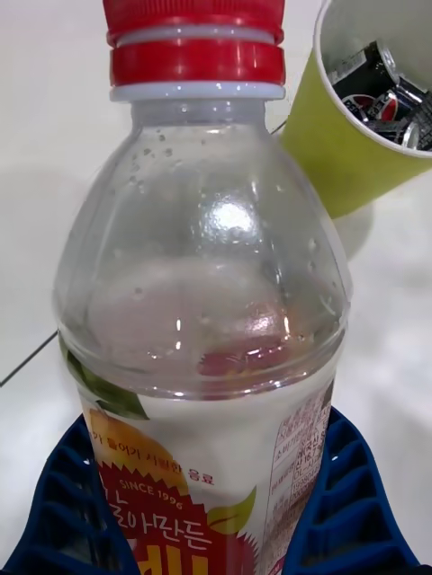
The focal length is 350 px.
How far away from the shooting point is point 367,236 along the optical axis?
545 mm

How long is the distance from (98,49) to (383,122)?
0.43m

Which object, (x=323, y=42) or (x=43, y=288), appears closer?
(x=323, y=42)

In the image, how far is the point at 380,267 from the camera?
0.54 m

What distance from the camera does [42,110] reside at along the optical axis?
509mm

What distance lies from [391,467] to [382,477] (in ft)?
0.06

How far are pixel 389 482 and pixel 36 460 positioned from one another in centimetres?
47.5

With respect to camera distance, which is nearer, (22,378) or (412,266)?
(22,378)

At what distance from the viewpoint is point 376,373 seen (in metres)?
0.51

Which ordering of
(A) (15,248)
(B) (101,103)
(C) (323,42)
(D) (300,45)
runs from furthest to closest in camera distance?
(D) (300,45) → (B) (101,103) → (A) (15,248) → (C) (323,42)

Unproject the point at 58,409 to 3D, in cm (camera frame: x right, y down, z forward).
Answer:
(-20.4, 15.6, 45.8)

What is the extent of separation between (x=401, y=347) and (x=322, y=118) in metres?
0.36

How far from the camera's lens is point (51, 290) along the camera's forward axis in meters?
0.48

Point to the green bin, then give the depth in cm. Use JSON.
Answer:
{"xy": [346, 162], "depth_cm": 37.0}

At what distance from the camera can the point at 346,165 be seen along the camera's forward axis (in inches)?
14.77

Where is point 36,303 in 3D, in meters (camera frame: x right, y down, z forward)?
(-0.240, 0.019, 0.474)

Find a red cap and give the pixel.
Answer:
(193, 42)

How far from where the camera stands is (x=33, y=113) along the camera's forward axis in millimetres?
507

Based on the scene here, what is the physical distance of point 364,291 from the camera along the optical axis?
0.53 metres
